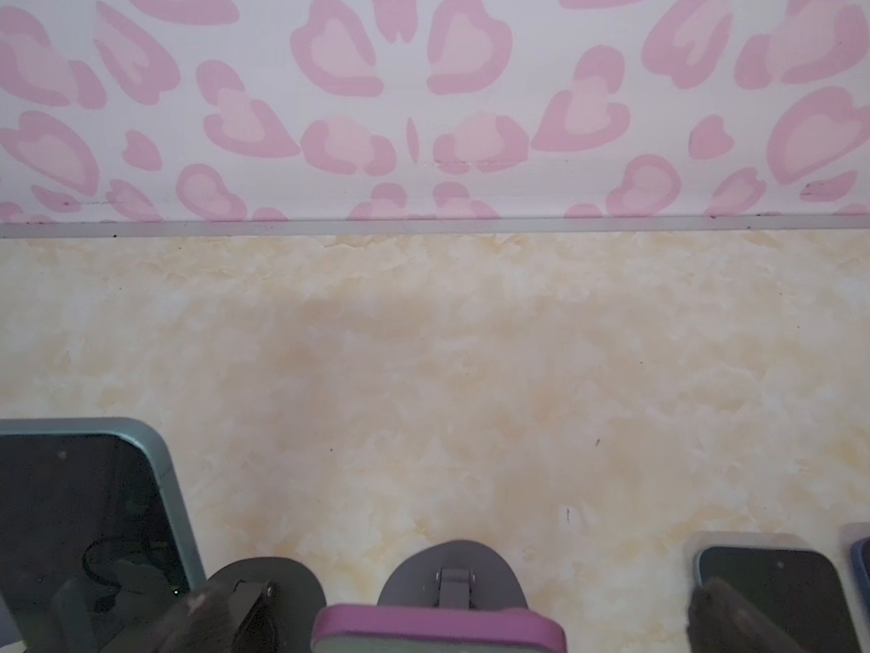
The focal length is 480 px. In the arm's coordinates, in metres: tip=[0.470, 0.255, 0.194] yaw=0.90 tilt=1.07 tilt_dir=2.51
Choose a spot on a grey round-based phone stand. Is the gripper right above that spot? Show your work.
Grey round-based phone stand: at (456, 575)
Where the gripper would land: (461, 629)
Offset right in the image ≈ -0.010 m
Offset up in the image ≈ 0.035 m
Image right, in the arm's axes = (cos(yaw), sin(yaw)) = (cos(0.90), sin(0.90)) = (0.622, 0.783)
Image up, in the arm's axes = (-sin(yaw), cos(yaw)) = (-0.783, 0.622)
Move = offset right * image right + offset up * image up = -0.010 * (0.622, 0.783) + 0.035 * (-0.783, 0.622) = (-0.034, 0.014) m
Goal = tip + move = (0.470, 0.255) + (-0.034, 0.014) = (0.436, 0.269) m
Length of the move = sqrt((-0.034)^2 + 0.014^2) = 0.037 m
Lined up (within 0.02 m)? 0.037 >= 0.02, so no
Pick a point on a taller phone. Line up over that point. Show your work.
Taller phone: at (64, 492)
Where the gripper would land: (461, 629)
Offset right in the image ≈ -0.120 m
Offset up in the image ≈ 0.036 m
Image right, in the arm's axes = (cos(yaw), sin(yaw)) = (cos(0.90), sin(0.90)) = (0.622, 0.783)
Image up, in the arm's axes = (-sin(yaw), cos(yaw)) = (-0.783, 0.622)
Move = offset right * image right + offset up * image up = -0.120 * (0.622, 0.783) + 0.036 * (-0.783, 0.622) = (-0.103, -0.072) m
Goal = tip + move = (0.470, 0.255) + (-0.103, -0.072) = (0.367, 0.183) m
Length of the move = sqrt((-0.103)^2 + (-0.072)^2) = 0.126 m
Lined up before the move (within 0.02 m)? 0.126 >= 0.02, so no
